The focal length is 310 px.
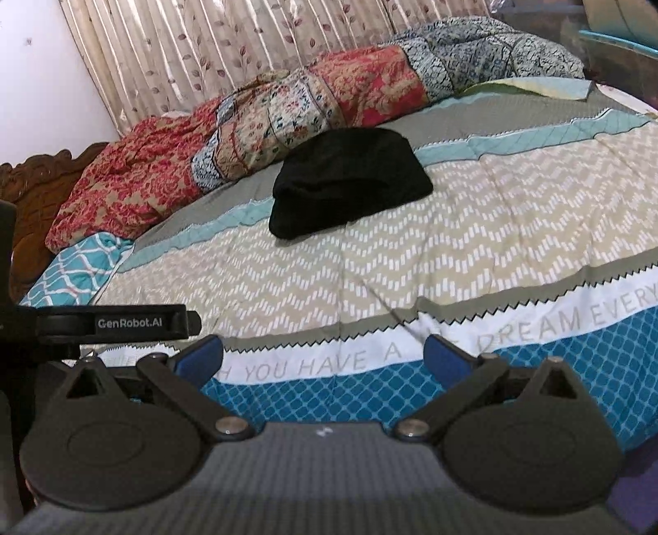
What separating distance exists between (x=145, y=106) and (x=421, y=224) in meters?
1.612

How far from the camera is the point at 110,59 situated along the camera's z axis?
105.0 centimetres

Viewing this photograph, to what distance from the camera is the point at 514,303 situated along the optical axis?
221 mm

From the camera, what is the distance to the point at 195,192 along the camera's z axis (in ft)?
2.647

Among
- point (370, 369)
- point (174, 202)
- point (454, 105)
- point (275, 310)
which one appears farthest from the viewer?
point (174, 202)

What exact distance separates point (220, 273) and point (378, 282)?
27.6 centimetres

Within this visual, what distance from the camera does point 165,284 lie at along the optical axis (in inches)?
20.58

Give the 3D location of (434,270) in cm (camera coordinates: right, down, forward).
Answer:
(11.0, 0.5, 29.1)

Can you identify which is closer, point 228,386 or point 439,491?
point 439,491

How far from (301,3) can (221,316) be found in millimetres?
1362

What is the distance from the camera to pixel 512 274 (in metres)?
0.242

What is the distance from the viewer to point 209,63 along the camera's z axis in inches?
45.42

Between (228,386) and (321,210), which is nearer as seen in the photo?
(228,386)

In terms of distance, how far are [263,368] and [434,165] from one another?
0.380 metres

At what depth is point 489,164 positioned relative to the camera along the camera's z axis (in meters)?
0.389

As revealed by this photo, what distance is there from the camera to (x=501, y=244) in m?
0.274

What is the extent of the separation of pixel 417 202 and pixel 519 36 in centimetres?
72.2

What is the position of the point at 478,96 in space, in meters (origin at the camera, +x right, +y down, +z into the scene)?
(0.392, -0.431, 0.622)

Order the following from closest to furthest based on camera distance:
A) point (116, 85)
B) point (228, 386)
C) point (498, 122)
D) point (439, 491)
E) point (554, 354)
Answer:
point (439, 491), point (554, 354), point (228, 386), point (498, 122), point (116, 85)

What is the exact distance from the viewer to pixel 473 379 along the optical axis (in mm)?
73

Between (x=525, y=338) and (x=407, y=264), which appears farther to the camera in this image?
(x=407, y=264)

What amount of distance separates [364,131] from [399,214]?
0.171 m

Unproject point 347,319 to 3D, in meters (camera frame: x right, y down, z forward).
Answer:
(0.024, 0.054, 0.303)
